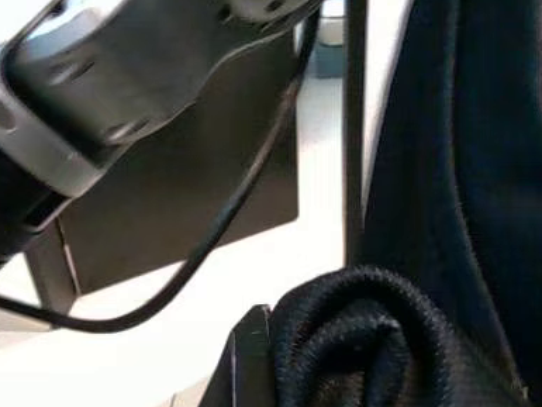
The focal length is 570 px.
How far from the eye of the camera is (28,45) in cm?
13.1

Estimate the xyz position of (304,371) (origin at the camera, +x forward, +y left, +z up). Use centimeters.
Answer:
(7.1, -0.4, -2.1)

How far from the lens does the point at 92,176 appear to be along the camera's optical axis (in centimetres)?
15.3

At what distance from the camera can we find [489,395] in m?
0.07

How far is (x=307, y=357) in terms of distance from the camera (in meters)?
0.07

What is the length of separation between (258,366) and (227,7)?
111mm

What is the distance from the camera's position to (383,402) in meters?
0.07

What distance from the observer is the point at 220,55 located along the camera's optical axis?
6.37 inches

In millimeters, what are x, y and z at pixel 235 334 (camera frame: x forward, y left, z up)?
(81, 5, -19)

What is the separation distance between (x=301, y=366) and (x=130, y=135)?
0.10 m

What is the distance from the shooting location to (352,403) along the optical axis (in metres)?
0.07

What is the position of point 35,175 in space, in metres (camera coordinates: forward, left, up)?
(0.139, 0.060, 0.007)

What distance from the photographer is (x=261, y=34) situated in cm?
16.7

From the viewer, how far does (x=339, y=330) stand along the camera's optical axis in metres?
0.07
